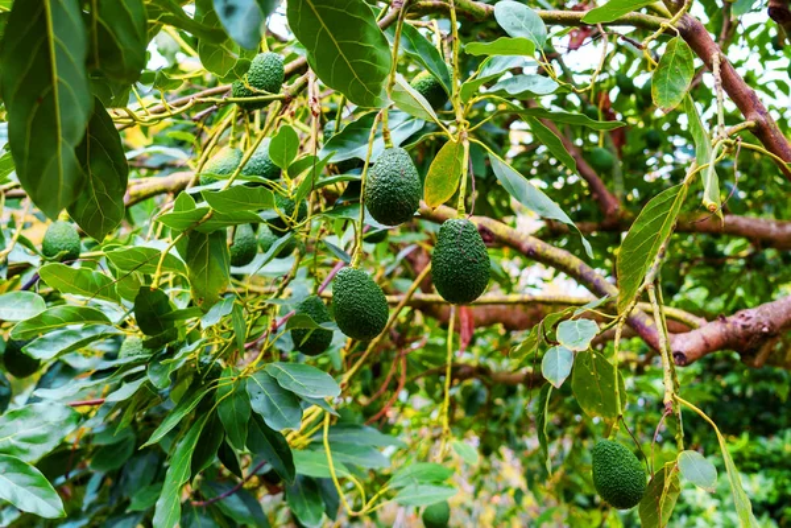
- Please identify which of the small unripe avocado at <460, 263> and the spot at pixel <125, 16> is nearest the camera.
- the spot at pixel <125, 16>
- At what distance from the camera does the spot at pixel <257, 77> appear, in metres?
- 1.389 m
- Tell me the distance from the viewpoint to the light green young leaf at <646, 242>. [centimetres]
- 125.1 cm
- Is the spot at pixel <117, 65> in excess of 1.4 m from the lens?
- no
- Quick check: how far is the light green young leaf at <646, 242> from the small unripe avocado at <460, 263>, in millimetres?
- 219 mm
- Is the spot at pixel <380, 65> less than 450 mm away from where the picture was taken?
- no
